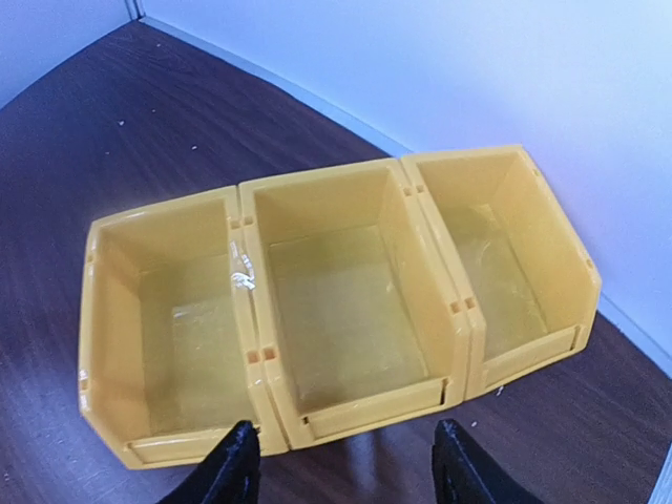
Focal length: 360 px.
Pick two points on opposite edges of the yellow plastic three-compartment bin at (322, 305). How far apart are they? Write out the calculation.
True span ≈ 17.6 cm
Edge pixels: (298, 173), (361, 431)
Apparent span = sqrt((361 - 298)^2 + (431 - 173)^2) = 266 px
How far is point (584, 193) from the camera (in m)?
0.261
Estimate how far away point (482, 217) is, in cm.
31.9
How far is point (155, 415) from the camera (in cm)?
23.0
